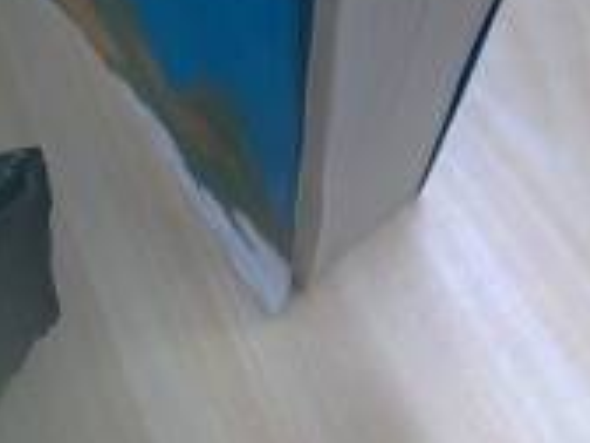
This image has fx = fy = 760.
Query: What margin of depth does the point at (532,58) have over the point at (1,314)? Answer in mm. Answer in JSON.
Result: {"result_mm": 142}
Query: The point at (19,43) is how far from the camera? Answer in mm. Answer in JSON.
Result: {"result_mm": 229}
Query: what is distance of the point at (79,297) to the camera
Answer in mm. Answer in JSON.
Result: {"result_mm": 207}
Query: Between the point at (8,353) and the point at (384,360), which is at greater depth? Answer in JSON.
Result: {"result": "point at (384,360)"}
